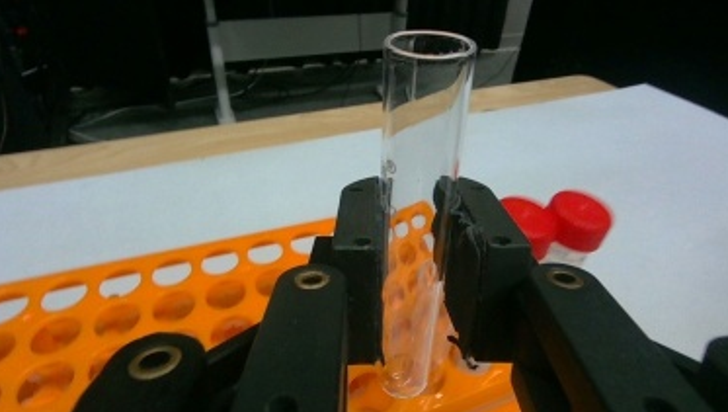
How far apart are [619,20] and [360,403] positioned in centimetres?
131.8

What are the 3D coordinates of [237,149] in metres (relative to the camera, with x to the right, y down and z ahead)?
(-0.126, -0.056, 0.423)

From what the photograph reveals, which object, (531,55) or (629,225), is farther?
(531,55)

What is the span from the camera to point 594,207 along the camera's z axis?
14.1cm

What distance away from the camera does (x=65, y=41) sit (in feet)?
5.27

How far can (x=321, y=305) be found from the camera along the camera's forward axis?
0.06 meters

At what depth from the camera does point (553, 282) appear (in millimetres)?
66

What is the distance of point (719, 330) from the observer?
25.3 centimetres

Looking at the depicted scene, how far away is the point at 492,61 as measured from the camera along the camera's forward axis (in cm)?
247.6

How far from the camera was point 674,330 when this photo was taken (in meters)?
0.25

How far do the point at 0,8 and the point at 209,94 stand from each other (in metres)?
0.74

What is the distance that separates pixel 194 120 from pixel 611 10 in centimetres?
151.4

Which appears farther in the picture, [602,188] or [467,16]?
[467,16]

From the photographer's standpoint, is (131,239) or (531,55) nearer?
(131,239)

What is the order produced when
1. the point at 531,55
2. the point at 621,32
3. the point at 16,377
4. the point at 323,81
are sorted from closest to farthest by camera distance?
the point at 16,377 → the point at 621,32 → the point at 531,55 → the point at 323,81

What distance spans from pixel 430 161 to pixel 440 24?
98.09 inches

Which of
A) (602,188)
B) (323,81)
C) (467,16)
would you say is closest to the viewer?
(602,188)

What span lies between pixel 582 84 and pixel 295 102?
1454mm

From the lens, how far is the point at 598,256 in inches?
11.85

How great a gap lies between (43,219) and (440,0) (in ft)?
7.58

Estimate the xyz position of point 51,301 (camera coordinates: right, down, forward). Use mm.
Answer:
(-144, 44, 198)

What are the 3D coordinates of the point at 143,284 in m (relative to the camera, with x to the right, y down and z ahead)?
(-0.103, 0.037, 0.201)

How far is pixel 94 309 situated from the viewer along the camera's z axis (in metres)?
0.19
